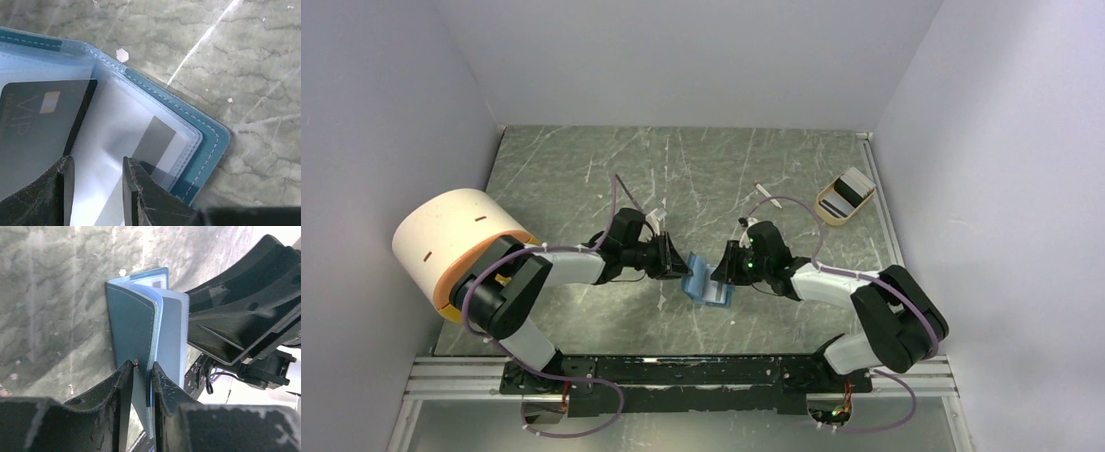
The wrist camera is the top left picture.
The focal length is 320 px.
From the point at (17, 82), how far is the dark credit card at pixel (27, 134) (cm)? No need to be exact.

3 centimetres

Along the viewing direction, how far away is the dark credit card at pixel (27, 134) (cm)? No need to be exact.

14 centimetres

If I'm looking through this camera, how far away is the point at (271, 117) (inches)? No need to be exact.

5 inches

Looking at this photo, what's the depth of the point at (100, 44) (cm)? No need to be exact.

16 centimetres

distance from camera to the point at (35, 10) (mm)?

180 millimetres

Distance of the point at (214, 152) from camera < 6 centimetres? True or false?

false

